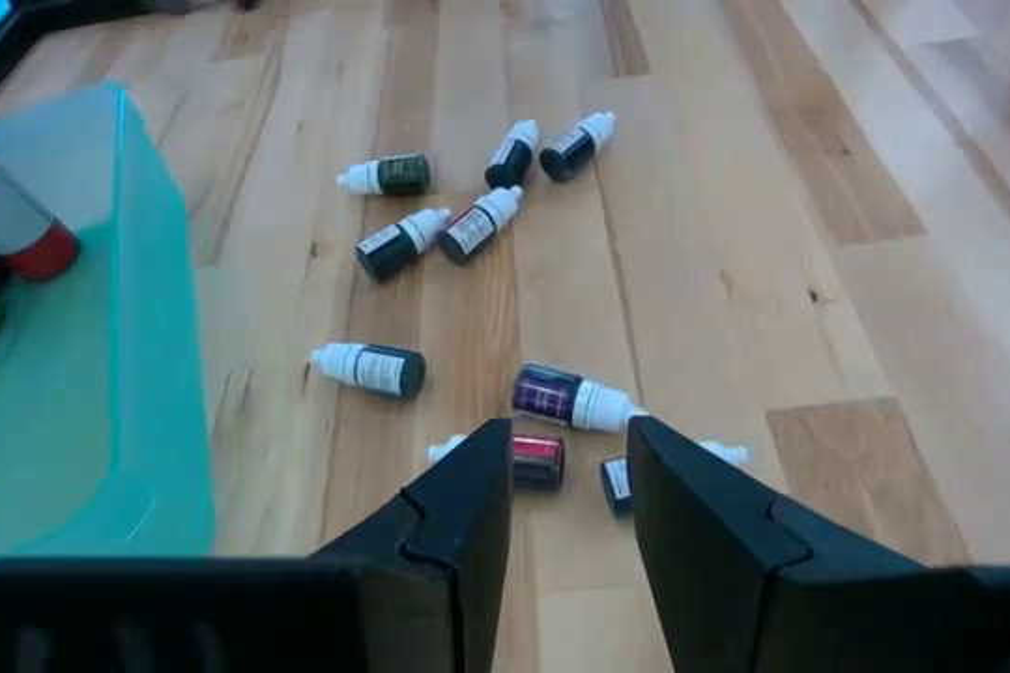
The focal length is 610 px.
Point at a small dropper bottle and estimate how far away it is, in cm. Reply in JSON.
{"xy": [391, 249], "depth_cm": 27.8}
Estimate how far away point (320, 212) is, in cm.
32.5
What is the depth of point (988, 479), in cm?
19.5
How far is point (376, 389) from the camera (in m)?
0.240
